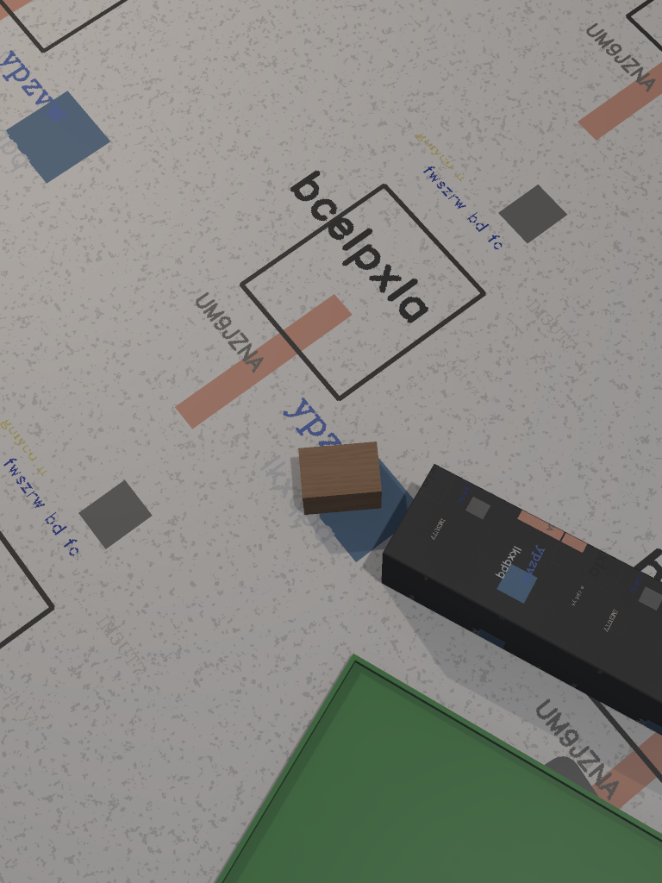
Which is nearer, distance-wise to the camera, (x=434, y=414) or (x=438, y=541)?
(x=438, y=541)

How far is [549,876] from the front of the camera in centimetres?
83.6

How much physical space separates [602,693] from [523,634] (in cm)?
6.8

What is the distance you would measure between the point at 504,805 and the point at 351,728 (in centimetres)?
10.3

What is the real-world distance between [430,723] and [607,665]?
0.12 m

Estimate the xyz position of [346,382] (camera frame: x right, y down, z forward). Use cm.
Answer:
(1.0, -4.0, 95.6)

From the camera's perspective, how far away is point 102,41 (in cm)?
105.9

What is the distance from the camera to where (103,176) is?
1.02m

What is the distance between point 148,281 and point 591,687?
0.41 m

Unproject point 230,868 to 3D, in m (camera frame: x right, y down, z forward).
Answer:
(-0.059, 0.252, 0.837)

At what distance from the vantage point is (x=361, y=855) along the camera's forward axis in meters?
0.84

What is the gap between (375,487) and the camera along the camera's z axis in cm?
89.2

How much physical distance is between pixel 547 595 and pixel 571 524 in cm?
9.8

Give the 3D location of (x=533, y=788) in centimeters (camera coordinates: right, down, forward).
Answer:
(12.2, 20.9, 85.4)

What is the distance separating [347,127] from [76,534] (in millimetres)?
354

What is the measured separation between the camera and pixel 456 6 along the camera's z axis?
1063 mm

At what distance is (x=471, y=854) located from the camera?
841mm

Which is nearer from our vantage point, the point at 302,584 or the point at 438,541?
the point at 438,541

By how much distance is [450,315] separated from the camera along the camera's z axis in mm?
972

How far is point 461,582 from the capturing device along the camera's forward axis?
83.3 centimetres
